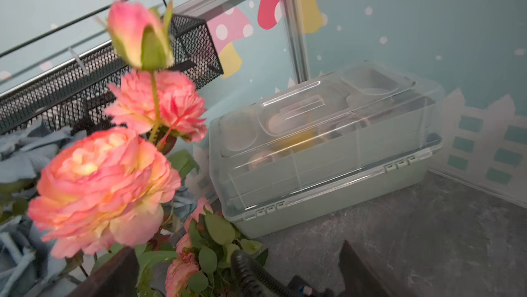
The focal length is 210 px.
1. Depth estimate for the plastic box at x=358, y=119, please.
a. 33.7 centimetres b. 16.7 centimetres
a
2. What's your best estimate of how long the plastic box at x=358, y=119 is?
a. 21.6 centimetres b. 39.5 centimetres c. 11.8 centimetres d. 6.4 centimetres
b
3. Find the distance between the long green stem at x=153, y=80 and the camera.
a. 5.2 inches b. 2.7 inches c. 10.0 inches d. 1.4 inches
a
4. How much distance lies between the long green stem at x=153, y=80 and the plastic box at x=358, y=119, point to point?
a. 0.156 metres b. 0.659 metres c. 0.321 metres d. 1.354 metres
c
